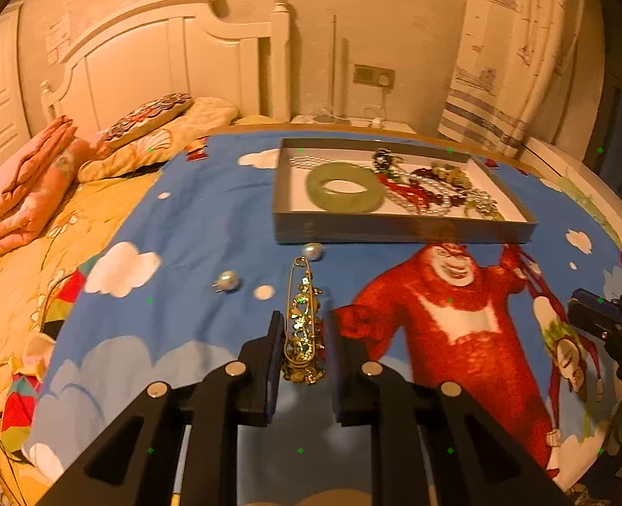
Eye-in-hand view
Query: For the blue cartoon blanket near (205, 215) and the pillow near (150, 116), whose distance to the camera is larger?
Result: the pillow
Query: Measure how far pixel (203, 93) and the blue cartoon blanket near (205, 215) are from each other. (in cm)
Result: 101 cm
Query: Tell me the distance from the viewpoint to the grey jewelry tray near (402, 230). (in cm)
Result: 21 cm
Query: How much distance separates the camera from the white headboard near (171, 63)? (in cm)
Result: 79 cm
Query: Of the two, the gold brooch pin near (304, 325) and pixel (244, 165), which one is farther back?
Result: pixel (244, 165)
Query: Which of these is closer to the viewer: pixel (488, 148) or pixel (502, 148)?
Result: pixel (502, 148)
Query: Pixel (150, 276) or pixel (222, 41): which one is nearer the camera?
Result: pixel (150, 276)
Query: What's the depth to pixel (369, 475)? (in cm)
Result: 10 cm
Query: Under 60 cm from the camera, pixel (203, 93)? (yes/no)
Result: no
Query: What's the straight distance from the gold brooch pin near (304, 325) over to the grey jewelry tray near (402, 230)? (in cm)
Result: 13 cm
